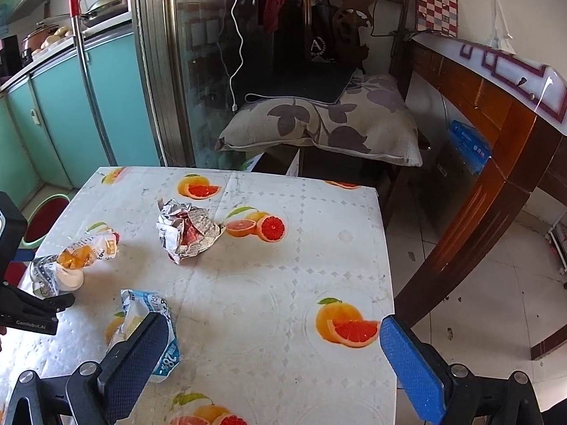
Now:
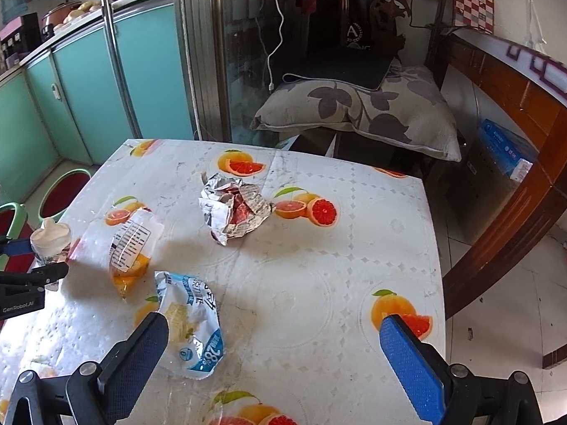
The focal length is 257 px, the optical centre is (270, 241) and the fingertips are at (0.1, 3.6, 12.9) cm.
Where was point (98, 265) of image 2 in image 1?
[75, 286]
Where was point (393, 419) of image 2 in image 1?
[342, 420]
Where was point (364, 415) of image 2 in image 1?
[311, 416]
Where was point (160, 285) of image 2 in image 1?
[125, 301]
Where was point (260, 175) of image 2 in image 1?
[215, 197]
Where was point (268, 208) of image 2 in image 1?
[216, 229]
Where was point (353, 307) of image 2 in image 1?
[298, 315]
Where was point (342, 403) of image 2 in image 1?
[288, 404]
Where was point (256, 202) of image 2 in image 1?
[203, 225]
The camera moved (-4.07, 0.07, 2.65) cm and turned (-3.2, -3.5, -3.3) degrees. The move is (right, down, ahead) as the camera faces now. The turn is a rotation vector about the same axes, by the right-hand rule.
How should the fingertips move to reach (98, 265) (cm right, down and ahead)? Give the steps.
Same point in image 1: (75, 286)
Lens distortion: too large to triangulate
Depth by eye ≈ 26.0 cm
Right of the camera ≈ -20.8 cm
Down from the camera ≈ 3.0 cm
From the fingertips = (right, down, depth) - fingertips = (-20.8, 3.0, 26.0) - (0.1, 3.6, 12.9) = (-20.9, -0.6, 13.1) cm
If I closed now, would that point be between the fingertips? no
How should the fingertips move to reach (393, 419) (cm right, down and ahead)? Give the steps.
Same point in image 1: (342, 420)
Lens distortion: too large to triangulate
Depth by eye ≈ 16.8 cm
Right of the camera ≈ 11.1 cm
Down from the camera ≈ 16.0 cm
From the fingertips = (right, down, depth) - fingertips = (11.1, 16.0, 16.8) - (0.1, 3.6, 12.9) = (11.0, 12.4, 3.9) cm
If I closed now, would that point be between the fingertips? no
